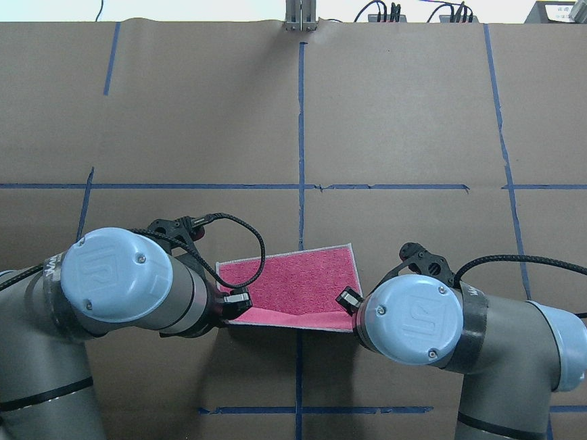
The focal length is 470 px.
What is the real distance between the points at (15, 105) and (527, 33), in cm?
108.3
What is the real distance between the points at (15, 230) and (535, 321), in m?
0.864
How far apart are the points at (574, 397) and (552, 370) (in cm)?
44.4
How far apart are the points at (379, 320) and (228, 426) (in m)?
0.458
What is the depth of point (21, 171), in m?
0.899
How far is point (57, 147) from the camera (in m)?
0.928
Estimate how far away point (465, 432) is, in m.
0.416
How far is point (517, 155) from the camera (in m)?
0.928
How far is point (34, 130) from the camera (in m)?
0.935
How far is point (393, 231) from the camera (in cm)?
86.3
